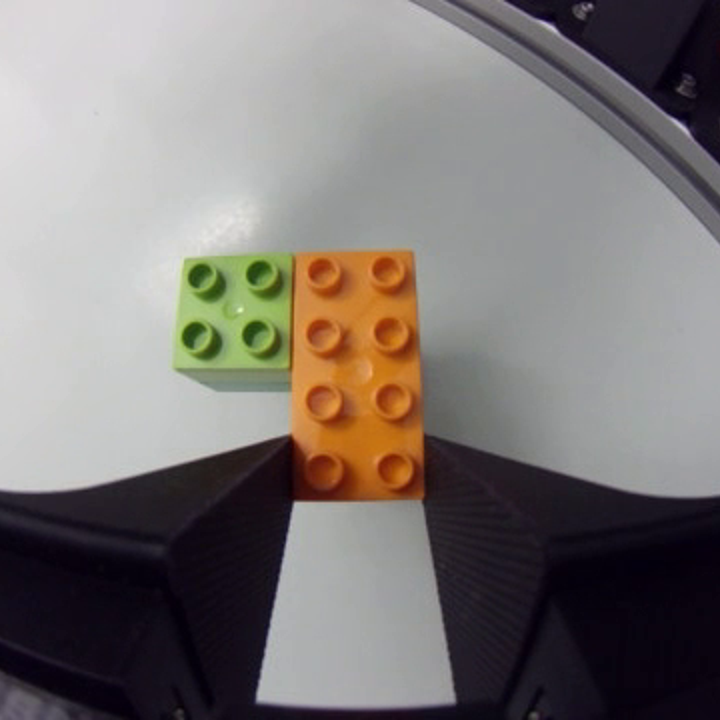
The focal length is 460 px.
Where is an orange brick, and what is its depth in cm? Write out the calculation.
Position in the image: (357, 331)
Edges: (358, 253), (358, 499)
Size in pixels = 499 - 253 = 246 px
Real size ≈ 6.3 cm
Distance = focal length * real size / size in pixels = 460 * 6.3 / 246 = 11.8 cm
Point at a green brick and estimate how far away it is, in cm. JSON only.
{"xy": [231, 343], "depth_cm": 11.6}
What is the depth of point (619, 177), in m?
0.189
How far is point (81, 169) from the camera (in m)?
0.249
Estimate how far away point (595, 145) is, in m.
0.195
